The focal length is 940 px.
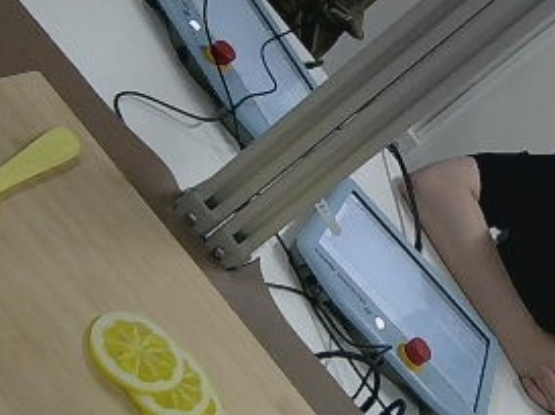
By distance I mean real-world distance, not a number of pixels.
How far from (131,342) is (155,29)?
60.0cm

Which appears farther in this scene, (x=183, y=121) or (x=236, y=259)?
(x=183, y=121)

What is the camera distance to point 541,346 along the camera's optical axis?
1.22m

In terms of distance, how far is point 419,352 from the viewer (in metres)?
0.98

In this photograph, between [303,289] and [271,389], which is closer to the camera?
[271,389]

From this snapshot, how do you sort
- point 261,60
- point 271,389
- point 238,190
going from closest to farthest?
point 271,389
point 238,190
point 261,60

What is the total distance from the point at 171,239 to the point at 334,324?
35.4 centimetres

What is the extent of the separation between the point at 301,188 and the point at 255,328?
0.11 meters

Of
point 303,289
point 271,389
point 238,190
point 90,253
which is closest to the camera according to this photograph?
point 90,253

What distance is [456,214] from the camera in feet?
4.14

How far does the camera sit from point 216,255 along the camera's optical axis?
70.5 centimetres

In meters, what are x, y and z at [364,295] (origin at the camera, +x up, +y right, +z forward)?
(-0.096, 0.094, 1.017)

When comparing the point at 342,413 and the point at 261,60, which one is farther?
the point at 261,60

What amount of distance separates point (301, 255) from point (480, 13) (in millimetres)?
443

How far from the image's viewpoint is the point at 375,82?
0.63 meters

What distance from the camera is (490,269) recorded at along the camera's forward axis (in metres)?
1.25

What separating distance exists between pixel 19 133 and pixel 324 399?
0.933 ft

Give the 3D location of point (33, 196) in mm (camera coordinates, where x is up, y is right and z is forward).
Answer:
(7, -144, 593)

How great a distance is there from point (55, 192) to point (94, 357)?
0.12 meters

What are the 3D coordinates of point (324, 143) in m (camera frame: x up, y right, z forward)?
(0.044, 0.032, 0.654)

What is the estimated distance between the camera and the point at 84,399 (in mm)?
526

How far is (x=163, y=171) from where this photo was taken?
0.73 meters

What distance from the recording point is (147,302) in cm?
60.8
